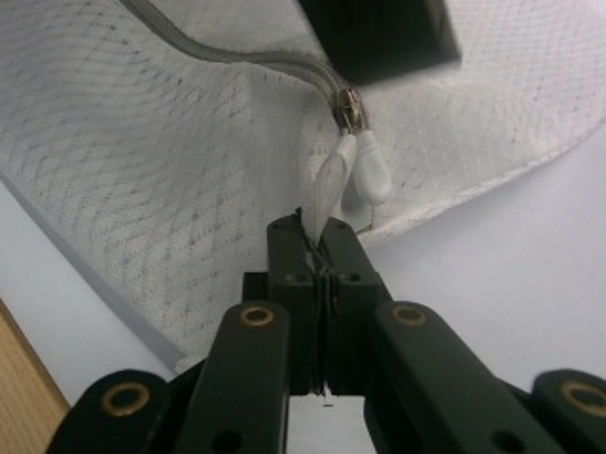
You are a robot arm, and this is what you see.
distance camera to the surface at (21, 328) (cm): 12.9
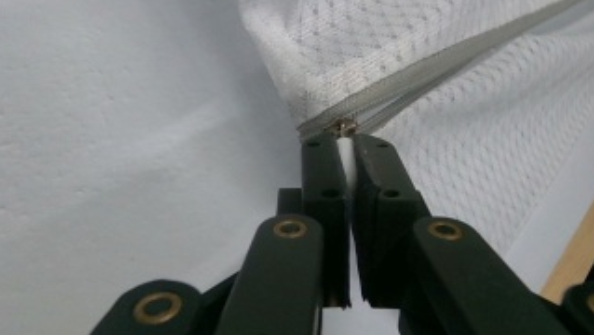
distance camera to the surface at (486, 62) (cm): 20.4
